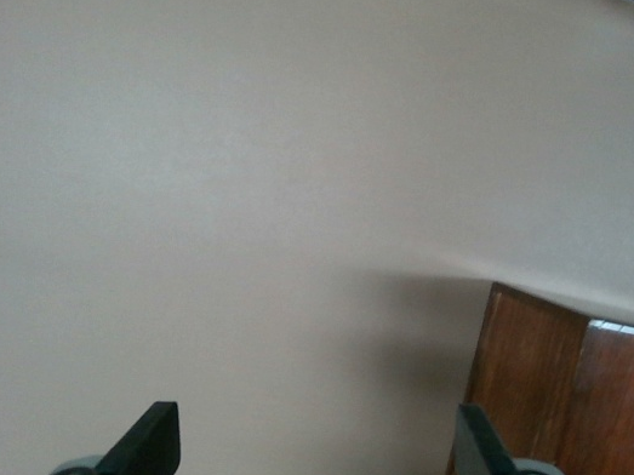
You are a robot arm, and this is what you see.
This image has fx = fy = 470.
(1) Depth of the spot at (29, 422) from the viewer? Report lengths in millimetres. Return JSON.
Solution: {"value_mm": 567}
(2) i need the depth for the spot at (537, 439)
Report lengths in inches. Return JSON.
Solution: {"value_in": 14.2}
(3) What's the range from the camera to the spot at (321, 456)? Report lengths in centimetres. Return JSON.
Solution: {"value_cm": 55.3}
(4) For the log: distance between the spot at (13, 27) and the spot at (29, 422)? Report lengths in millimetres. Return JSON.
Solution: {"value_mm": 455}
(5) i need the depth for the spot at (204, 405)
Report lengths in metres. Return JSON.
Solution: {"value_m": 0.557}
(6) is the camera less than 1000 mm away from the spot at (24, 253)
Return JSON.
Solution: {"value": true}
